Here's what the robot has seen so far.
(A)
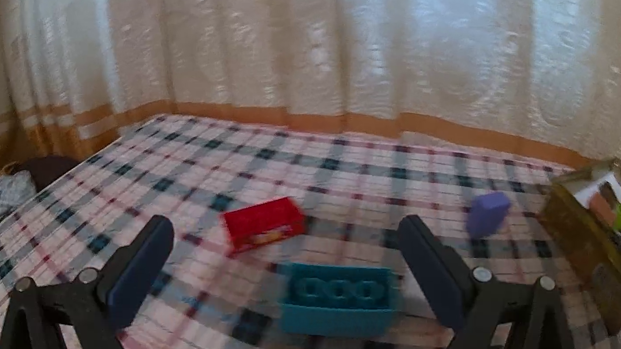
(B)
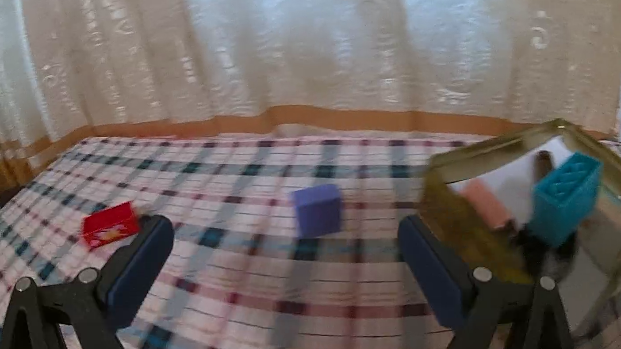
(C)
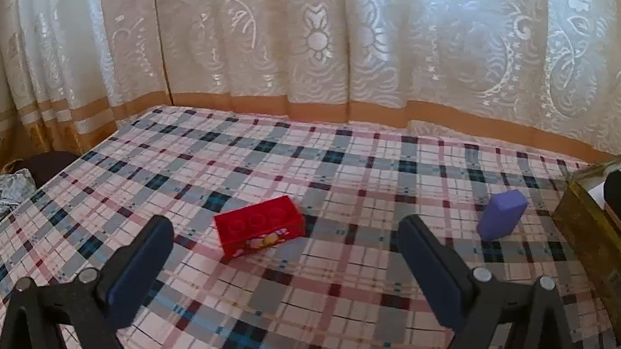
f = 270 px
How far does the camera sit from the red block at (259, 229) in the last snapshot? 18.9 centimetres
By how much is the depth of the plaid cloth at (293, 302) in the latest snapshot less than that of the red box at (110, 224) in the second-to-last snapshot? 6.2 centimetres
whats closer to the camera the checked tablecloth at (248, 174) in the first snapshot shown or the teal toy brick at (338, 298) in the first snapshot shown the teal toy brick
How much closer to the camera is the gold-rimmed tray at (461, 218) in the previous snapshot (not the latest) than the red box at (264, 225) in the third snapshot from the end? 5.2 centimetres
